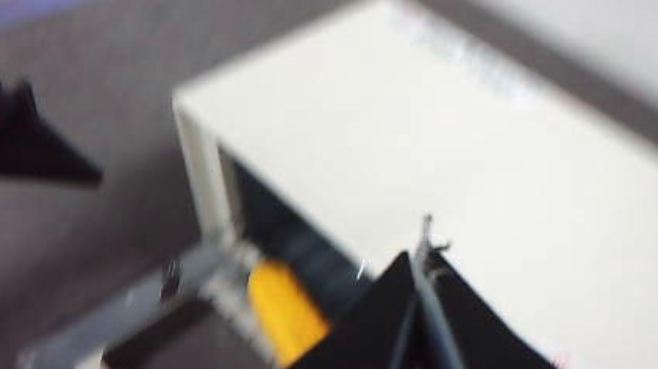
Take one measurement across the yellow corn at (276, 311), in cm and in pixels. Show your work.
Physical size ≈ 3.7 cm
Opposite edges: (259, 324), (304, 291)
Size in the image = √((304 − 259)² + (324 − 291)²) = 56 px
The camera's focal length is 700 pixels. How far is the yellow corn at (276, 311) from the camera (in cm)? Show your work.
Depth = focal length × physical size / size in the image = 700 × 3.7 / 56 = 46.2 cm
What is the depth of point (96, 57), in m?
0.799
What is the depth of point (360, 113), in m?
0.472
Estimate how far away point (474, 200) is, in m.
0.425
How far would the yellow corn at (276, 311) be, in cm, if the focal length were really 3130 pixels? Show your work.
Depth = focal length × physical size / size in the image = 3130 × 3.7 / 56 = 206.8 cm
